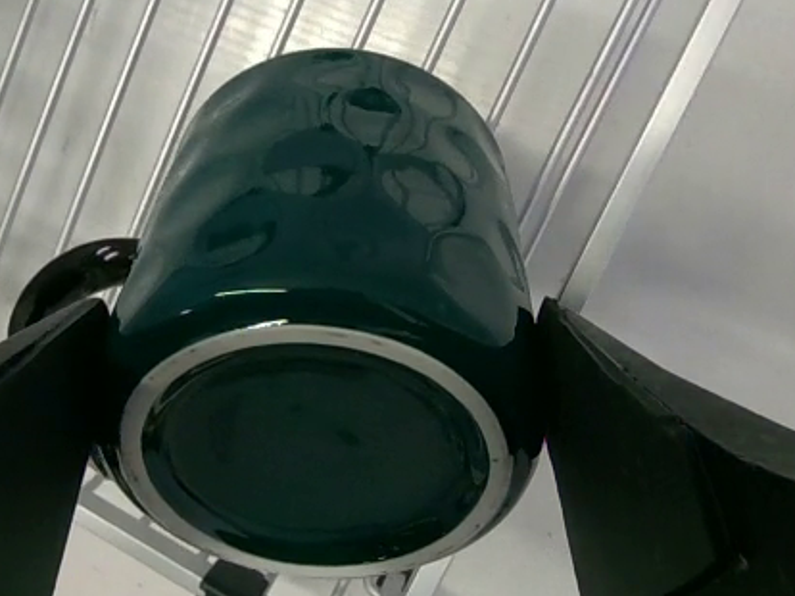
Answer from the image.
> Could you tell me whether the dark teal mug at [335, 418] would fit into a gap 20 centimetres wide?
Yes
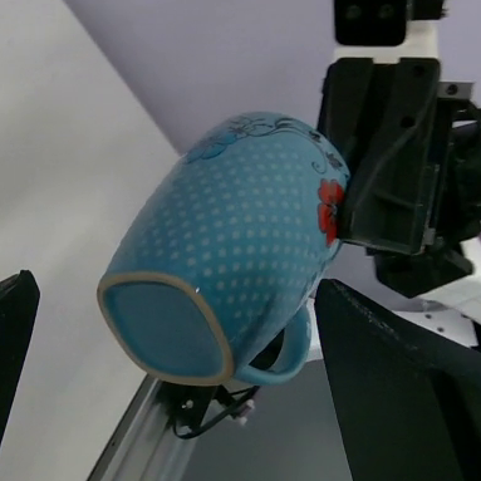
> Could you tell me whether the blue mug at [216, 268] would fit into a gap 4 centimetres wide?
No
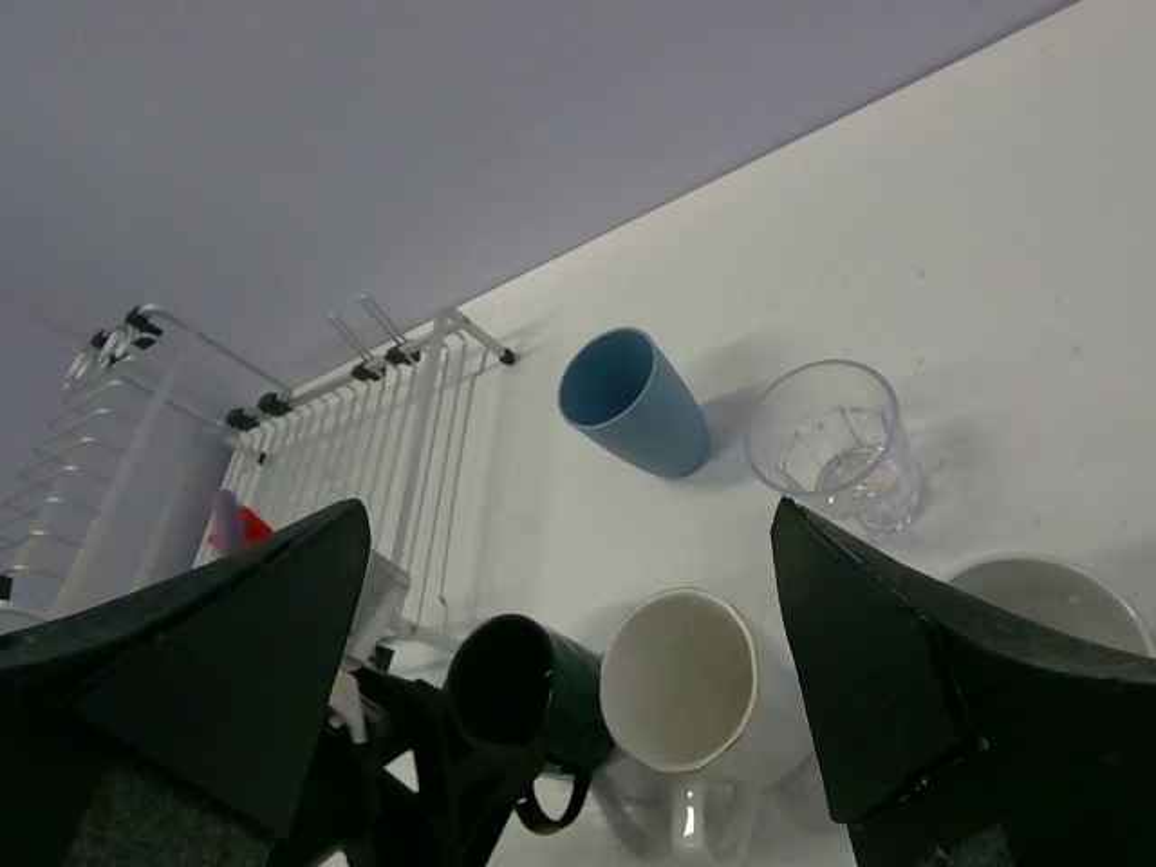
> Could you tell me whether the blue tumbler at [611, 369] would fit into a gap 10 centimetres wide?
Yes
